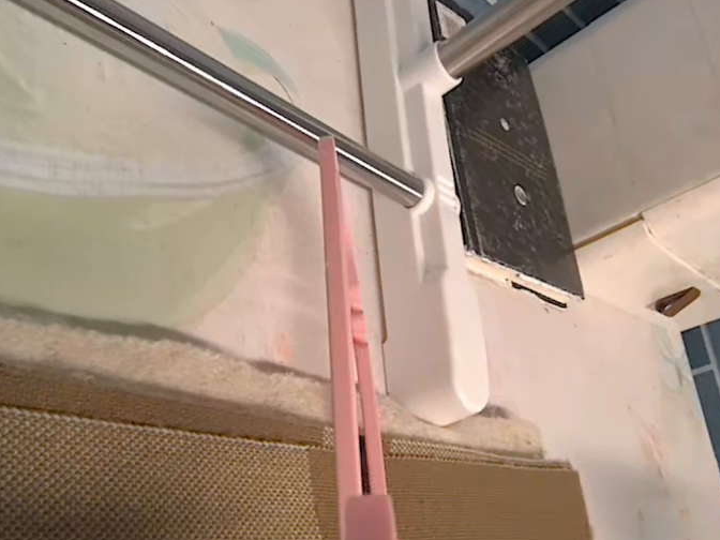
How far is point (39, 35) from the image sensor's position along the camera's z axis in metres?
0.293

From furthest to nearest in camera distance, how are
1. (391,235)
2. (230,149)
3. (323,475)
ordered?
1. (391,235)
2. (230,149)
3. (323,475)

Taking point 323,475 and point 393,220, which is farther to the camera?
point 393,220

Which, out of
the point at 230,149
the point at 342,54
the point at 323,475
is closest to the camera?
the point at 323,475

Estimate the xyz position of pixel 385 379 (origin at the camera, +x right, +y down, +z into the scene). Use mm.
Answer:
(13, 55, 379)

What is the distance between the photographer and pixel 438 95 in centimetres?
43.3

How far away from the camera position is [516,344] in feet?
1.637

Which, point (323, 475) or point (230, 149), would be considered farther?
point (230, 149)

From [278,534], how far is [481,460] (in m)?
0.137

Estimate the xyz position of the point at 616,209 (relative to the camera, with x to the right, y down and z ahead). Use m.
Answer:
(0.200, -0.042, 0.557)

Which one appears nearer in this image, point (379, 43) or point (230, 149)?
point (230, 149)

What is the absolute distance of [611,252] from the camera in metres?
0.567

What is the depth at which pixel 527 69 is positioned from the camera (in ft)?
2.054

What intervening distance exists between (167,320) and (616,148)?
16.05 inches

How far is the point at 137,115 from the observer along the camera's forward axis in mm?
316

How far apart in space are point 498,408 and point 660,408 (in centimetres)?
27.9

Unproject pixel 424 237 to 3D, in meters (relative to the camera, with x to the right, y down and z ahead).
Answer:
(0.036, -0.015, 0.394)

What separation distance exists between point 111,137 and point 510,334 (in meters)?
0.301

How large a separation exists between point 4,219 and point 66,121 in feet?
0.168

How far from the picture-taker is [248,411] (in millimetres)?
283

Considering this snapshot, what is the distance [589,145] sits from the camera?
58.3 cm

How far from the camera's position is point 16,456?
0.208 meters

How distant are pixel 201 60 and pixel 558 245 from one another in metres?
0.338
